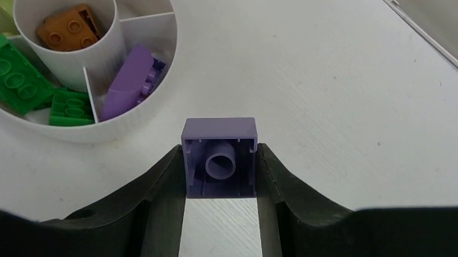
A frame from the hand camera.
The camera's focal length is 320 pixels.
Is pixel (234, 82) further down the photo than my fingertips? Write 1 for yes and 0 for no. 0.
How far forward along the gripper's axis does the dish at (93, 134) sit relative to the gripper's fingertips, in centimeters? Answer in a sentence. Along where the gripper points, the separation between its tips and the dish at (93, 134) is 5.9 cm.
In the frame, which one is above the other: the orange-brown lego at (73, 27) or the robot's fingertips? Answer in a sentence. In the frame, the orange-brown lego at (73, 27) is above the robot's fingertips.
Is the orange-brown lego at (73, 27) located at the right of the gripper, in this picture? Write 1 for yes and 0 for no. 0
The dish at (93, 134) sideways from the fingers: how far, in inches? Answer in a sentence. Measured left/right from the fingertips, the dish at (93, 134) sits 3.9 in left.
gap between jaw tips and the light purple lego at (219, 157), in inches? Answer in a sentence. The light purple lego at (219, 157) is located 0.4 in from the end effector's fingertips.
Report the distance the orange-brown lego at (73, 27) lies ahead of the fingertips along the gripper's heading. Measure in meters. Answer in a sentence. For the fingertips to be even with the orange-brown lego at (73, 27), the arm must advance 0.117 m.
